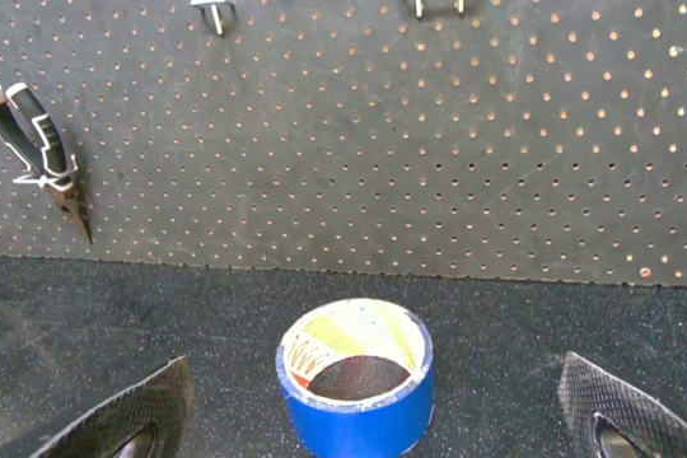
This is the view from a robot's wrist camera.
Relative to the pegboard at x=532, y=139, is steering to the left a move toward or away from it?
Away from
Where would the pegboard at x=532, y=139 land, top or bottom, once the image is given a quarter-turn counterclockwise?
Top
